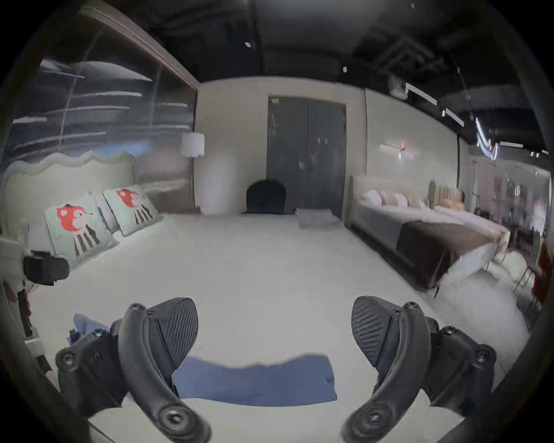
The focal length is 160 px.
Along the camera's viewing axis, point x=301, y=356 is 0.25 metres out.
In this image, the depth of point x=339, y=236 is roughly 0.91 metres.
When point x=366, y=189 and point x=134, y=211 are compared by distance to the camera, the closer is point x=134, y=211.
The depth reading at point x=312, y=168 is 2.73 metres.
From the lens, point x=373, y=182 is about 2.59 metres away.
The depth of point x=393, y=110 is 2.32 metres.
